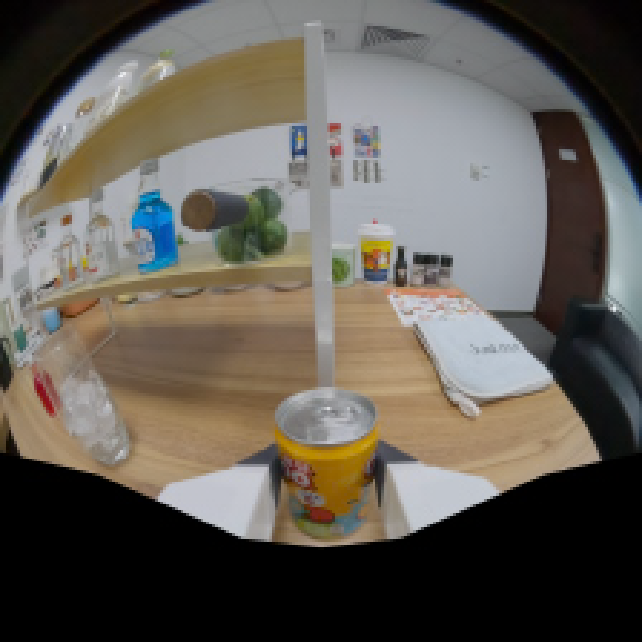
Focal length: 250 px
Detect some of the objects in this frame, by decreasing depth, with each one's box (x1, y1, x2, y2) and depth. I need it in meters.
- small dark sauce bottle: [393, 246, 407, 287], 0.584 m
- spice jar: [410, 252, 424, 287], 0.580 m
- spice jar: [424, 255, 439, 287], 0.578 m
- green lime: [332, 258, 350, 284], 0.576 m
- spice jar: [439, 255, 453, 287], 0.574 m
- white zipper pouch: [413, 315, 553, 418], 0.279 m
- wooden shelf: [37, 232, 312, 310], 0.168 m
- green lime: [258, 218, 287, 255], 0.154 m
- blue liquid bottle: [132, 158, 178, 275], 0.150 m
- green lime: [244, 232, 264, 261], 0.148 m
- green lime: [252, 186, 284, 218], 0.146 m
- green lime: [215, 224, 244, 264], 0.145 m
- green lime: [244, 195, 264, 232], 0.141 m

